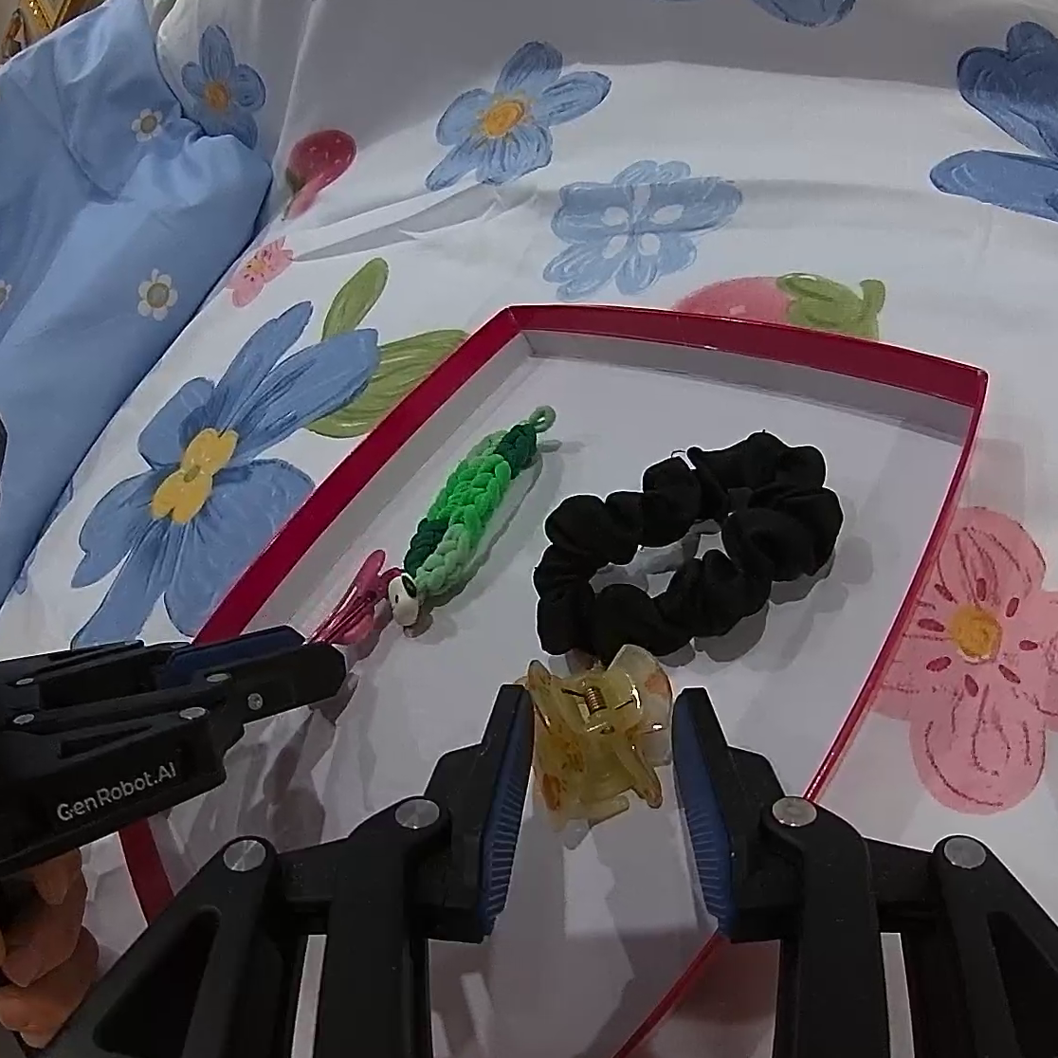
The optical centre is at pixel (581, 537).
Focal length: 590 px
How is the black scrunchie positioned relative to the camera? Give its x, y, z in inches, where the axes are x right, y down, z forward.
(1.8, -0.6, 5.8)

